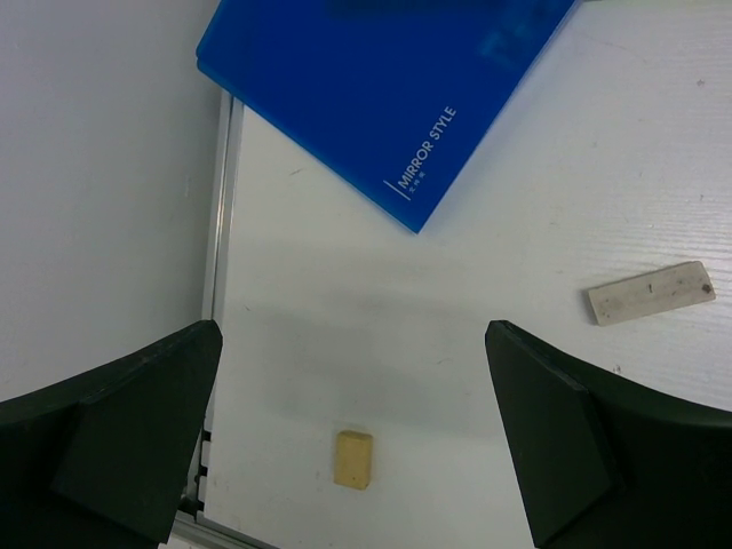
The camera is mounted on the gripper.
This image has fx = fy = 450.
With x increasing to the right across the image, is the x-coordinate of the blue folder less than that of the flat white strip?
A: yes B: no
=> A
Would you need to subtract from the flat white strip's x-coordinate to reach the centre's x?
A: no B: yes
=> B
